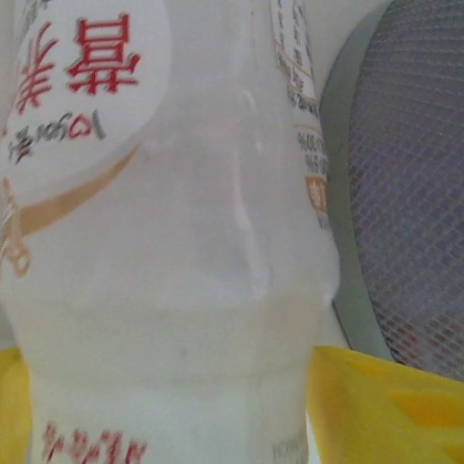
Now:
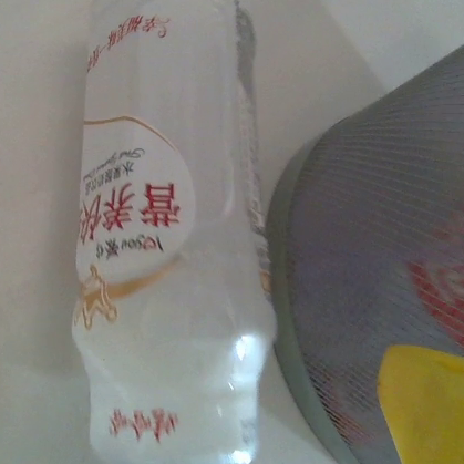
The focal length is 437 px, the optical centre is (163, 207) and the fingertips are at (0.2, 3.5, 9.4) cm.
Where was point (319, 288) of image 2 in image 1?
[401, 207]
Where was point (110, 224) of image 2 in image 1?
[23, 102]
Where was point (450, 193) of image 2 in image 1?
out of view
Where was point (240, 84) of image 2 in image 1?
out of view
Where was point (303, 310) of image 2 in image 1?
[376, 242]
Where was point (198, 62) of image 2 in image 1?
out of view
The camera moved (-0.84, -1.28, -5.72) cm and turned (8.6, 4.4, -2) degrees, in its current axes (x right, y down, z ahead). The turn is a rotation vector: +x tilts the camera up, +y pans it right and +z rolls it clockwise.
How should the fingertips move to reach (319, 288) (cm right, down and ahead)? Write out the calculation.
Match in image 1: (401, 207)
Lens distortion: small
Corrected for the turn = (401, 207) rotated by (-8.6, -4.4, 2) degrees = (360, 279)
Disparity in x = 360 - 319 = 41 px
Pixels from centre = 360 - 163 = 197 px
Depth = (focal length · move right - pixels from centre · move ahead) / disparity = (437 · (-0.84) - 197 · (-5.72)) / 41 = (-367.08 - (-1126.84)) / 41 = 759.76 / 41 = 18.5 cm
Right of the camera = (x - centre x) · depth / focal length = (319 - 163) · 18.5 / 437 = 6.6 cm
Down from the camera = (y - centre y) · depth / focal length = (288 - 207) · 18.5 / 437 = 3.4 cm
From the fingertips = (right, down, depth) - fingertips = (6.6, 3.4, 18.5) - (0.2, 3.5, 9.4) = (6.4, -0.1, 9.1) cm
Is that point where the fingertips would close? no
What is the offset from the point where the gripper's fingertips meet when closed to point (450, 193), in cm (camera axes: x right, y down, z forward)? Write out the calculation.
Match in image 1: out of view, so can't triangulate
Depth by eye ≈ 13.4 cm
Right of the camera = (x - centre x) · depth / focal length = (450 - 163) · 13.4 / 437 = 8.8 cm
Down from the camera = (y - centre y) · depth / focal length = (193 - 207) · 13.4 / 437 = -0.4 cm
From the fingertips = (right, down, depth) - fingertips = (8.8, -0.4, 13.4) - (0.2, 3.5, 9.4) = (8.6, -3.9, 4.0) cm
Is that point where the fingertips would close? no
